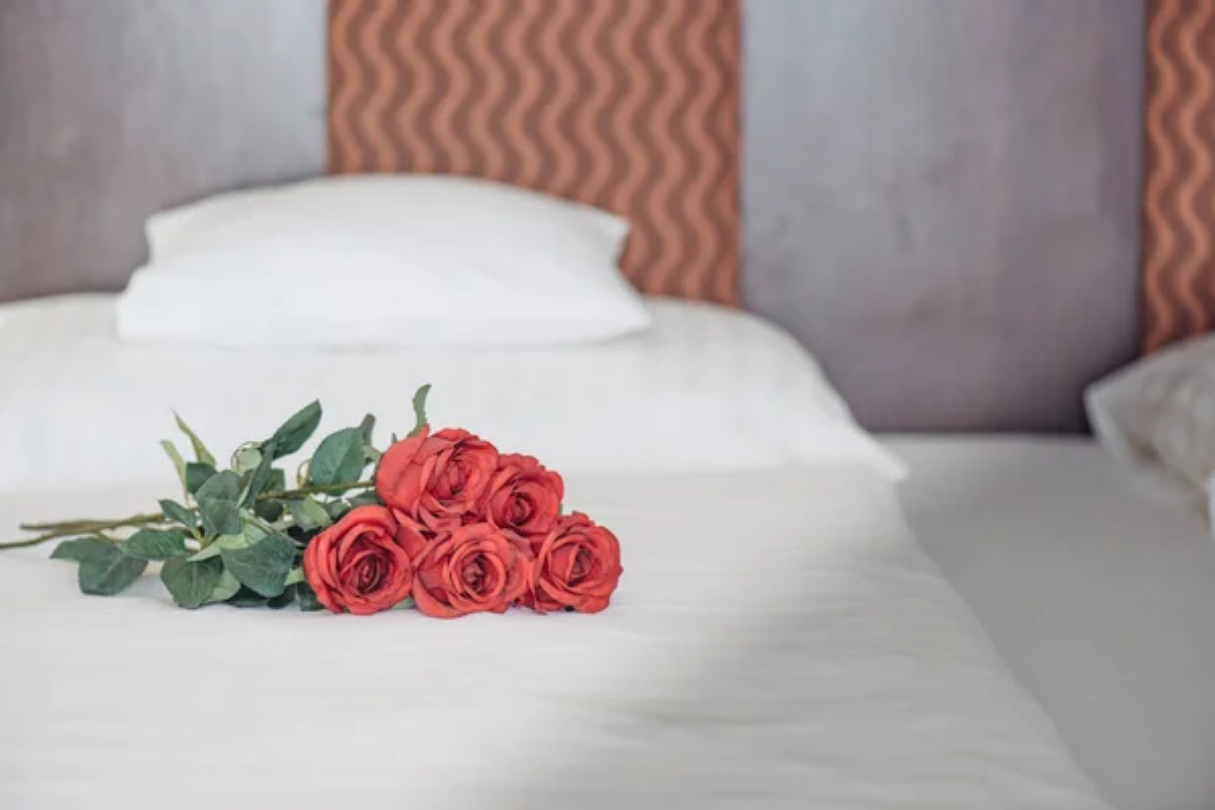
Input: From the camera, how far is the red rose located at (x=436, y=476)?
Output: 182.2 cm.
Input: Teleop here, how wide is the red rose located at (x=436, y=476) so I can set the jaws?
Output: 7.5 cm.
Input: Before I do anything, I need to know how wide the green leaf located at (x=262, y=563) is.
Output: 4.1 cm.
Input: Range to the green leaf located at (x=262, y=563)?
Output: 182.1 cm.
